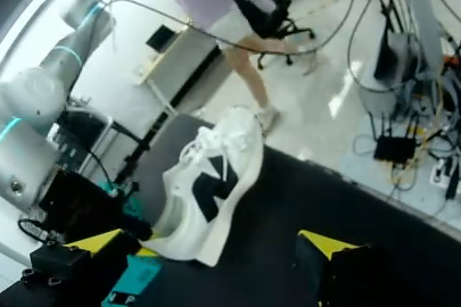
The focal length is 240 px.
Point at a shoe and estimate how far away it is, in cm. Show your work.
Pixel: (217, 167)
Endpoints: (173, 167), (240, 199)
Apparent size = sqrt((240 - 173)**2 + (199 - 167)**2) = 74 px
Real size ~ 11.7 cm
Distance = focal length * real size / apparent size = 240 * 11.7 / 74 = 37.9 cm
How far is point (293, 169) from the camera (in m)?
0.452
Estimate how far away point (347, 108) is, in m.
1.336
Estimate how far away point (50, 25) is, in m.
2.338
